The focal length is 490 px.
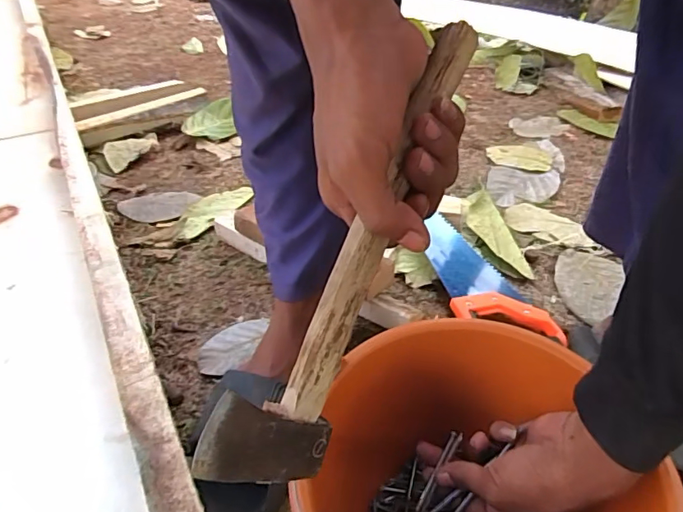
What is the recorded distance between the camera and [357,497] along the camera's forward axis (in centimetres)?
45.2

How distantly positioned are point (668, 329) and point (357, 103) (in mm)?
189

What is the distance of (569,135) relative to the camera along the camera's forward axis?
107.0 cm

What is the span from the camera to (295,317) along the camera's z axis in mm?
523

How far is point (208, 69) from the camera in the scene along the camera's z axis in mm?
1428

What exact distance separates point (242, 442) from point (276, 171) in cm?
27.0

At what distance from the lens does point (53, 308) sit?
2.061 feet

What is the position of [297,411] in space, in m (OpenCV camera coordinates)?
(-0.023, 0.081, 0.251)

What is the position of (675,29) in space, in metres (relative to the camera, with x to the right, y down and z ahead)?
(0.249, -0.169, 0.366)

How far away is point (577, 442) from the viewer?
32.5cm

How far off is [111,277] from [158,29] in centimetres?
140.0

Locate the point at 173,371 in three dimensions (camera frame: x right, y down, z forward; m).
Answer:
(-0.210, 0.145, 0.607)

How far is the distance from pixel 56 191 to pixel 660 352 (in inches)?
34.60

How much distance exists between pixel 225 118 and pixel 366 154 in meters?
0.966

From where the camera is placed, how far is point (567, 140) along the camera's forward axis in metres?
1.052

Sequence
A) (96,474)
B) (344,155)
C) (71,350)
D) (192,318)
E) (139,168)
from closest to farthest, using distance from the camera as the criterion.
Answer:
(344,155), (96,474), (71,350), (192,318), (139,168)

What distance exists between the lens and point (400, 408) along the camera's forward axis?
477 millimetres

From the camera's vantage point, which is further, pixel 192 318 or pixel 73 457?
pixel 192 318

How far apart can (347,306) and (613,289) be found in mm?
563

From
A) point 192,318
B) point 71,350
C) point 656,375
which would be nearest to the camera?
point 656,375

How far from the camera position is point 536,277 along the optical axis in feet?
2.359

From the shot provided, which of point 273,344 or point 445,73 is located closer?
point 445,73

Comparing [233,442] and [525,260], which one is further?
[525,260]
